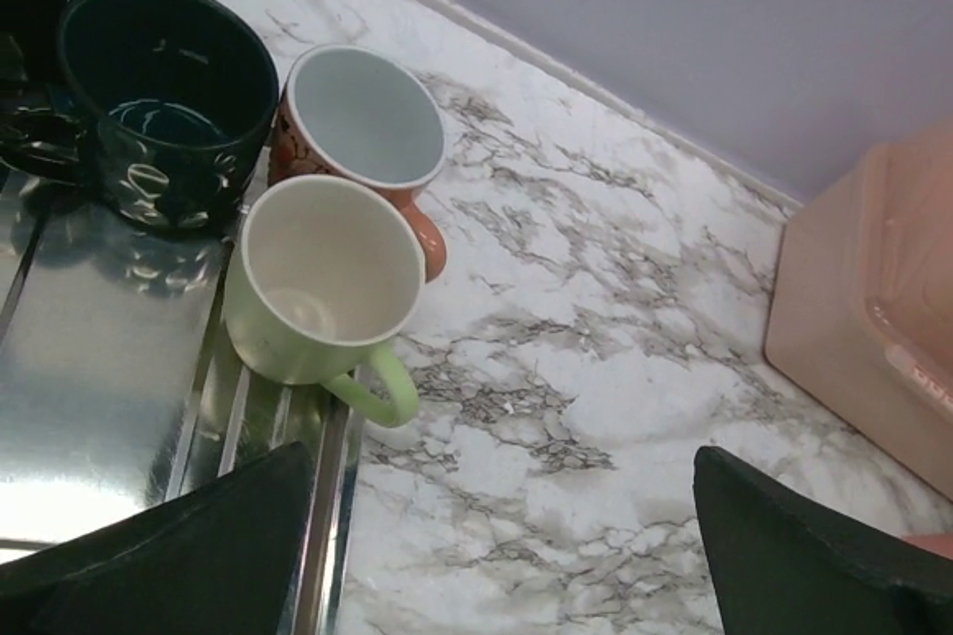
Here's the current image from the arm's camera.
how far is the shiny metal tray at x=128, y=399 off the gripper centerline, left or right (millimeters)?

left by 191 mm

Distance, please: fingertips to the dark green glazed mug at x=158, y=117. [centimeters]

about 32.6 cm

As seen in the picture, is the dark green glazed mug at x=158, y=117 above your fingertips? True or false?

true

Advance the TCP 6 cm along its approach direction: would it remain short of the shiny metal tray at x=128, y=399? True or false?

true

